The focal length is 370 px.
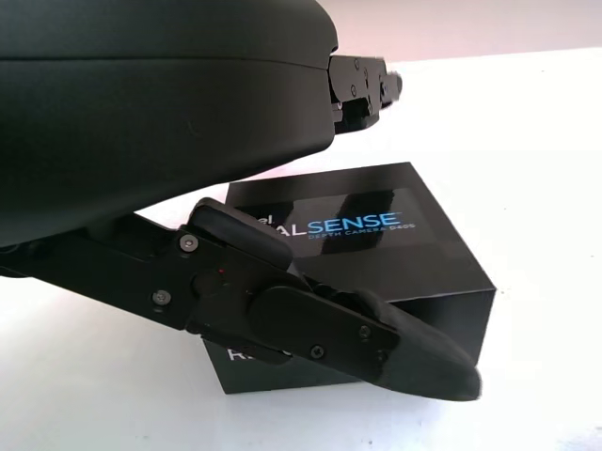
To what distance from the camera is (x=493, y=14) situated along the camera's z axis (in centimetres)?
37.8

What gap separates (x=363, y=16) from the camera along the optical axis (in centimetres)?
38.4

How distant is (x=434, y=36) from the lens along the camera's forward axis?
393 millimetres

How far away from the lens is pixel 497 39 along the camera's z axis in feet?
1.290

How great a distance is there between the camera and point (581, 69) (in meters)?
0.351

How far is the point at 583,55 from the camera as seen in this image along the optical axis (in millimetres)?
378
